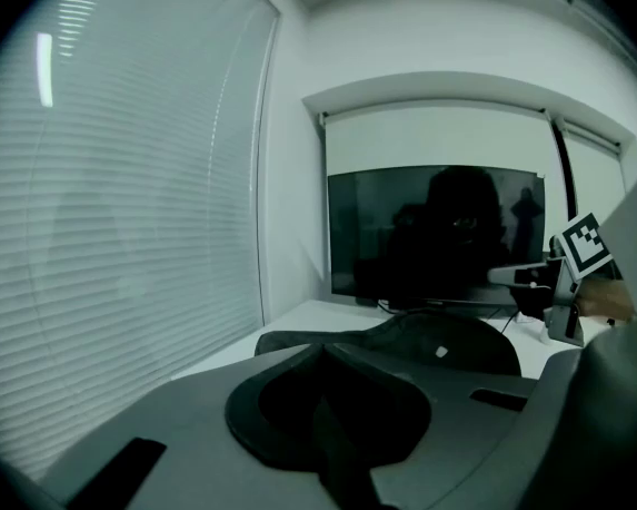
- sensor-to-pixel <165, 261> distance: 278 mm
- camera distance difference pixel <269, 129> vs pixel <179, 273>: 192 mm
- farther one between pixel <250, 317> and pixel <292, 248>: Pixel <292, 248>
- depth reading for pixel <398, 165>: 648 mm
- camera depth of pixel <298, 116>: 636 mm
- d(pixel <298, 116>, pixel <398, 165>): 493 mm
